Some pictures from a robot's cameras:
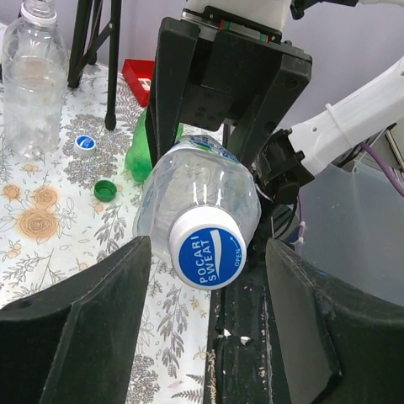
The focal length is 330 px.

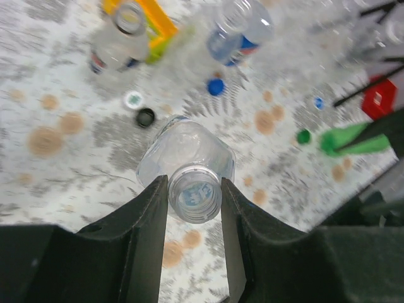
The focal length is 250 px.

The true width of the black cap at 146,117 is 27 mm.
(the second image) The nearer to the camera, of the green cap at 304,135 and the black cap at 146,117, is the black cap.
